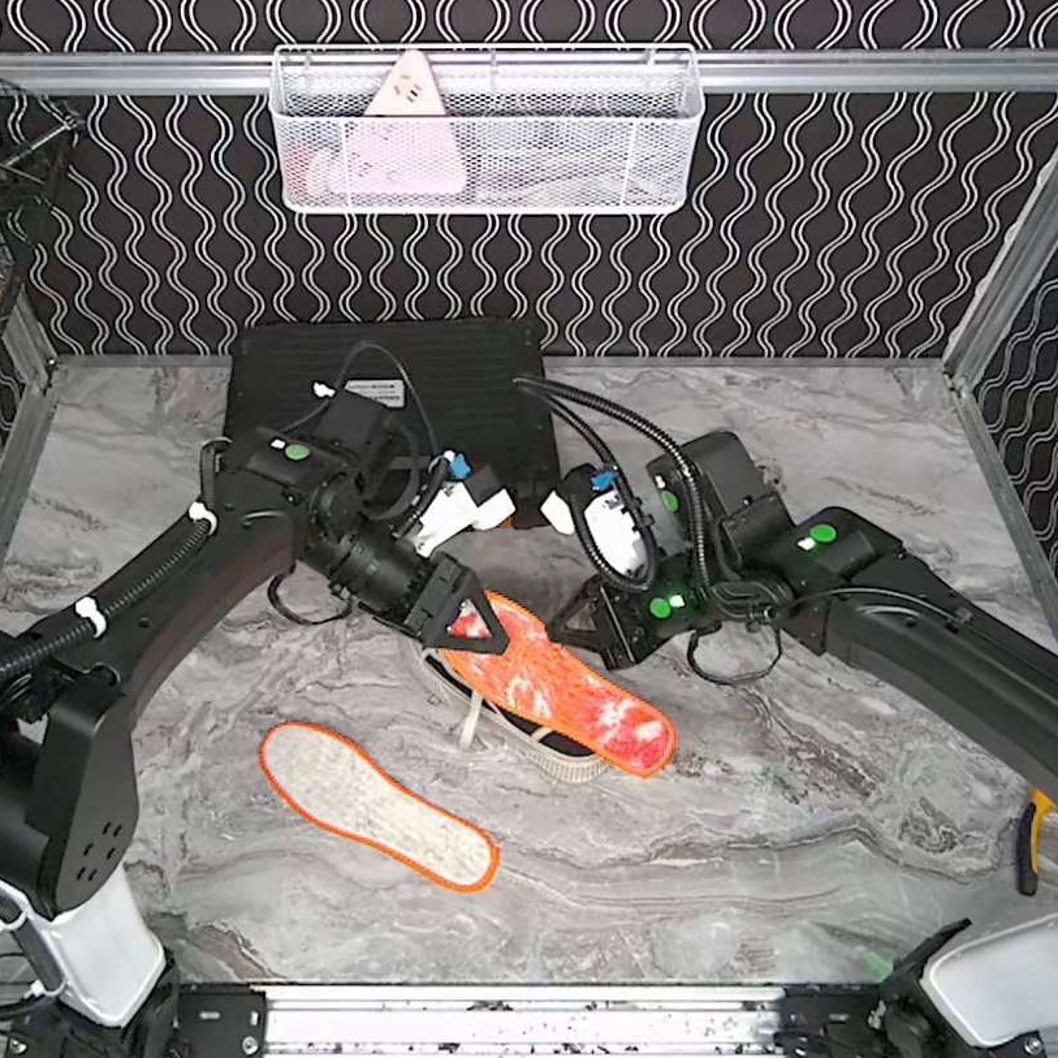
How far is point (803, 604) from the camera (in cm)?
57.7
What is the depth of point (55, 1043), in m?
0.757
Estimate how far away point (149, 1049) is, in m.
0.663
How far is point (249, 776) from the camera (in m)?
0.901
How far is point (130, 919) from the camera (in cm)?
61.0
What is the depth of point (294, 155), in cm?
89.4
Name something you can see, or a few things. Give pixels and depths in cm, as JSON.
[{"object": "white insole orange edge", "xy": [328, 776], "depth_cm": 89.1}, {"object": "pink triangular card", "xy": [427, 158], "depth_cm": 88.9}, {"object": "white wire basket", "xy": [400, 128], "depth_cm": 94.1}]
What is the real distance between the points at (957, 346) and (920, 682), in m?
0.860
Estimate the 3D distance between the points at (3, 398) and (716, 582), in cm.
93.8
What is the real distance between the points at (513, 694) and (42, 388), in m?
0.791
